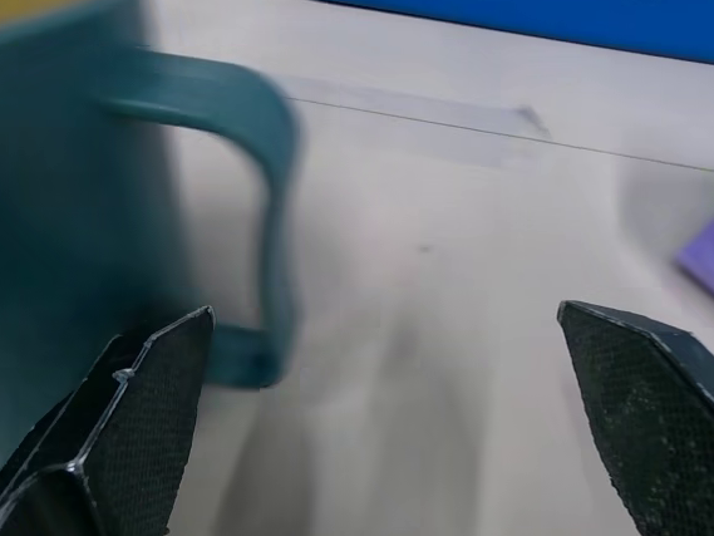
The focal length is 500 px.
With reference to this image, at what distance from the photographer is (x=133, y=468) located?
0.212 ft

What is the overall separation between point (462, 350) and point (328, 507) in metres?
0.054

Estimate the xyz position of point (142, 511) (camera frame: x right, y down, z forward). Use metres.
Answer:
(-0.030, 0.034, 0.067)

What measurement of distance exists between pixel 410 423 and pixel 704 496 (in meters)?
0.064

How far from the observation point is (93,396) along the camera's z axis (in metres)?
0.062

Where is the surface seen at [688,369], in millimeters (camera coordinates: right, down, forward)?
(45, 14, 69)

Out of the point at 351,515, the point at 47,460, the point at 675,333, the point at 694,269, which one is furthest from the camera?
the point at 694,269

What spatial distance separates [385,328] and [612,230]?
105mm

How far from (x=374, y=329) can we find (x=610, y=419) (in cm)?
6.5

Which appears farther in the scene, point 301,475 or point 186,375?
point 301,475

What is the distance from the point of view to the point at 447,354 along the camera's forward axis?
0.134 meters

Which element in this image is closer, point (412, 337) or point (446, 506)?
point (446, 506)

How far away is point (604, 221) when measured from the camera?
191 mm

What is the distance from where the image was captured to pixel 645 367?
0.246ft

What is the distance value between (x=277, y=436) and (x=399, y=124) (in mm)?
151

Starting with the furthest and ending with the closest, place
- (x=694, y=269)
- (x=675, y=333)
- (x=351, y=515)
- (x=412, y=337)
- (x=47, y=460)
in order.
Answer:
(x=694, y=269)
(x=412, y=337)
(x=351, y=515)
(x=675, y=333)
(x=47, y=460)

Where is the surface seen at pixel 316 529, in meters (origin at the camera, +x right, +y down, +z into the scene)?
(-0.008, 0.054, 0.102)

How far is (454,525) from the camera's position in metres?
0.107

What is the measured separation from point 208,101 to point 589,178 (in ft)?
0.601

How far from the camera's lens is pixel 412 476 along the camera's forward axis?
0.112 m

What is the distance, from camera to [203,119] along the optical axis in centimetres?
7.0

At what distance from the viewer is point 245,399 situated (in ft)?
0.386

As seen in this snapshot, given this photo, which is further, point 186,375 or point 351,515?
point 351,515
